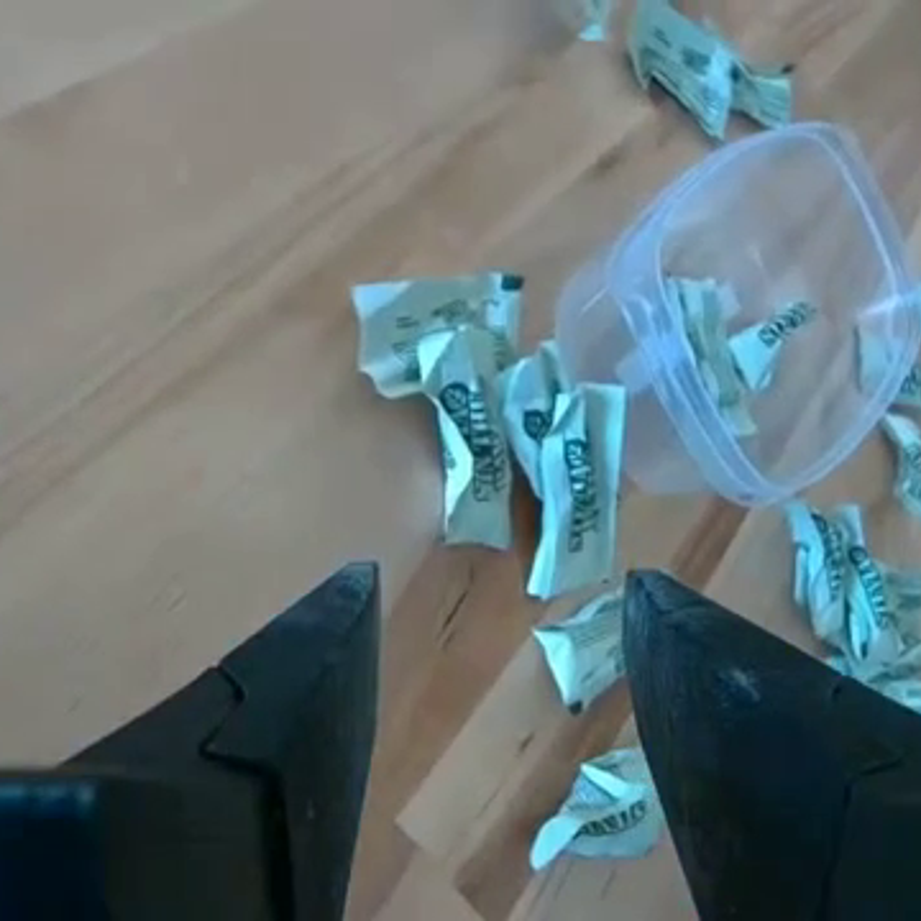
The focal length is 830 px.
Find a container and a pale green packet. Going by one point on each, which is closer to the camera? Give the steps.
Container: pixel (771, 221), depth: about 34.2 cm
Pale green packet: pixel (459, 354), depth: about 21.9 cm
Compare the depths: 21.9 < 34.2
Closer to the camera: pale green packet
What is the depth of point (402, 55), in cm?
24.3
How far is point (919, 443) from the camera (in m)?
0.35
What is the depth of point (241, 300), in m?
0.20
